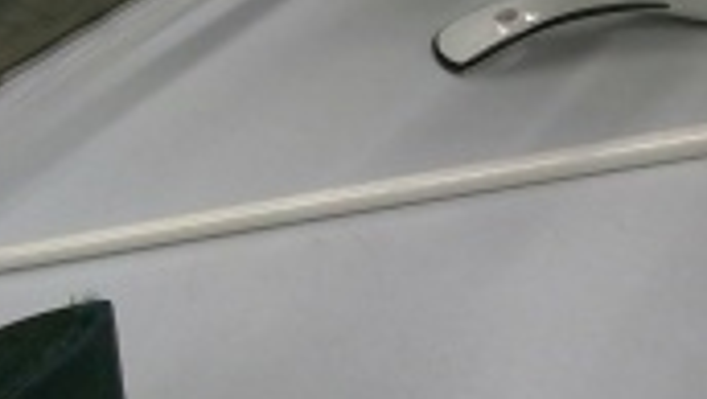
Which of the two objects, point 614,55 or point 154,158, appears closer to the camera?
point 154,158

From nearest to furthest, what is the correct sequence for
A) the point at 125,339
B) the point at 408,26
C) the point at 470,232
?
1. the point at 125,339
2. the point at 470,232
3. the point at 408,26

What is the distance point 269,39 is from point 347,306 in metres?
0.096

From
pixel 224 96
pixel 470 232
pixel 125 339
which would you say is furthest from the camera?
pixel 224 96

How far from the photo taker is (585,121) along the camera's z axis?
0.757 feet

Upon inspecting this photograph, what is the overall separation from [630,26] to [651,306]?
0.110 m

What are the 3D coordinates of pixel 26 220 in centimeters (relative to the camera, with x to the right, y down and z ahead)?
(-6.9, 0.5, 20.2)

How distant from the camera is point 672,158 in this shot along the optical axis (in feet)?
0.726

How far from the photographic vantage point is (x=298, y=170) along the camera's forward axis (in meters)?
0.215

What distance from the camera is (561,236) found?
201 millimetres

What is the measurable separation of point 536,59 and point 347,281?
9.8 cm

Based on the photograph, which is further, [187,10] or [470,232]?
[187,10]

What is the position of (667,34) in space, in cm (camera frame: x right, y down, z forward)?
(9.5, -5.0, 26.3)

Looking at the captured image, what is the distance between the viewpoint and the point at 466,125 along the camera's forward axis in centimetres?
22.9

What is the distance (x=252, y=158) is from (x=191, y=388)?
6.6 centimetres

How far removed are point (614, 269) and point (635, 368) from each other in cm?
2.7

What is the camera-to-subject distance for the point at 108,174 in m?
0.212

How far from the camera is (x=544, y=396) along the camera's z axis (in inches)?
6.65

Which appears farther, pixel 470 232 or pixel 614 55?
pixel 614 55

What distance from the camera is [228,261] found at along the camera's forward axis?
0.637 ft

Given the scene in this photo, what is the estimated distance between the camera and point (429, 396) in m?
0.169

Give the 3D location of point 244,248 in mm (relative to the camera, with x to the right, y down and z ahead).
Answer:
(-23, 11, 197)

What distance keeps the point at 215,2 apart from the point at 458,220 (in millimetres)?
105
